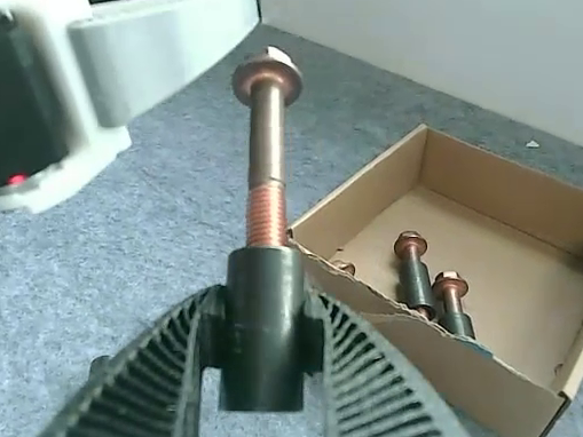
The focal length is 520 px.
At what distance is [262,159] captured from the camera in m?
0.129

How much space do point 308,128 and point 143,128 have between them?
0.486 feet

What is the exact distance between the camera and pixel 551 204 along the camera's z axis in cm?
33.9

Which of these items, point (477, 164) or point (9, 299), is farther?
point (477, 164)

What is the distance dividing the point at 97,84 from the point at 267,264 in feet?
0.192

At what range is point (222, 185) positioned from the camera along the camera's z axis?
399 mm

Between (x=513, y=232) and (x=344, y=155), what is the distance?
149 millimetres

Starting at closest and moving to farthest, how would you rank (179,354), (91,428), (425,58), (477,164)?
(91,428) → (179,354) → (477,164) → (425,58)

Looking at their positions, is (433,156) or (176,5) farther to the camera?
(433,156)

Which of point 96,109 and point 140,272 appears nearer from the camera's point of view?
point 96,109

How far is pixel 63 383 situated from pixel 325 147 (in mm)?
274

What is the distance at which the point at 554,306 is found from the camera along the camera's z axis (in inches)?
12.34

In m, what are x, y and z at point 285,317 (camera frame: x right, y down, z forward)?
(-0.001, 0.022, 0.115)

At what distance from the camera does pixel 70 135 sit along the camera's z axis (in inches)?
4.88

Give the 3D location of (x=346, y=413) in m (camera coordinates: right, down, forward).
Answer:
(0.009, 0.032, 0.086)

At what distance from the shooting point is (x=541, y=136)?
468mm

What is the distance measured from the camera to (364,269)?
0.332m

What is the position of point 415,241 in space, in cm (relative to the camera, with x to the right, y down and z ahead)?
(7.9, 1.5, 33.1)

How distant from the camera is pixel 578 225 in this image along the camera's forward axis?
0.334 metres

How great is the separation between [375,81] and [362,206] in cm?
24.9

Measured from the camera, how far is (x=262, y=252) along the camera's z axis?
11.7 cm

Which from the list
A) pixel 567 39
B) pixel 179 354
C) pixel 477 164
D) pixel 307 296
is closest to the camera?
pixel 179 354

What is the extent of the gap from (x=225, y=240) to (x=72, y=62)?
0.239 metres
